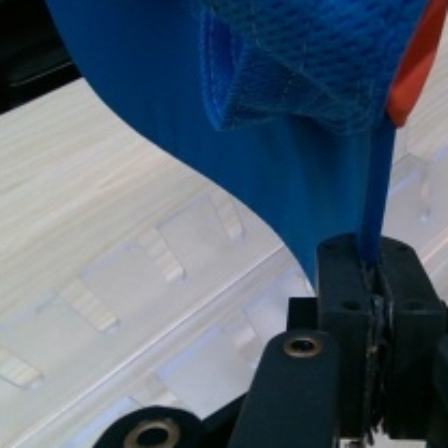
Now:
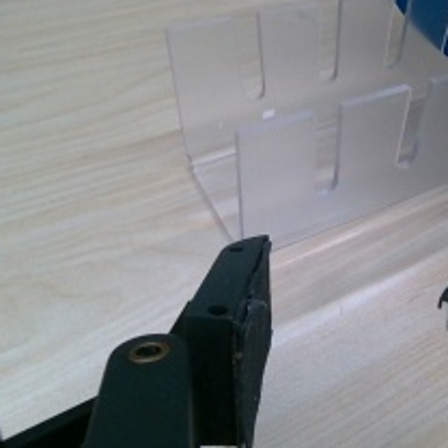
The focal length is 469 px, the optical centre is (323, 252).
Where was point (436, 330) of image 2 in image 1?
out of view
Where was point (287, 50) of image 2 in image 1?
[43, 336]
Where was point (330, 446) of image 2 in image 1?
out of view
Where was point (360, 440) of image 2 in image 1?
out of view
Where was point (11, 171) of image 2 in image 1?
out of view
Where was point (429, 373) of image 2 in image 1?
out of view
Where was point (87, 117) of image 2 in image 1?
out of view
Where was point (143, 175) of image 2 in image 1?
out of view
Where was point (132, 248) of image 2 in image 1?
out of view
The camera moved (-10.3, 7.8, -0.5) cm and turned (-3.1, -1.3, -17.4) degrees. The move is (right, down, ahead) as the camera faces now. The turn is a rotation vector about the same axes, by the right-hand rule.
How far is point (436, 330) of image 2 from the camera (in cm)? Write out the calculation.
Match in image 1: out of view, so can't triangulate
Estimated depth ≈ 18.5 cm
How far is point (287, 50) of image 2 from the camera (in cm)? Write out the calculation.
Match in image 1: (43, 336)
Lens distortion: small
With the camera's turn undone = (43, 336) rotated by (3.1, 1.3, 17.4) degrees = (50, 225)
Parallax in x = 50 - 287 = -237 px
Pixels from centre = 50 - 323 = -273 px
Depth = (focal length × move right - pixels from centre × move ahead) / parallax = (469 × (-10.3) - (-273) × (-0.5)) / (-237) = (-4830.7 - 136.5) / (-237) = -4967.2 / (-237) = 21.0 cm
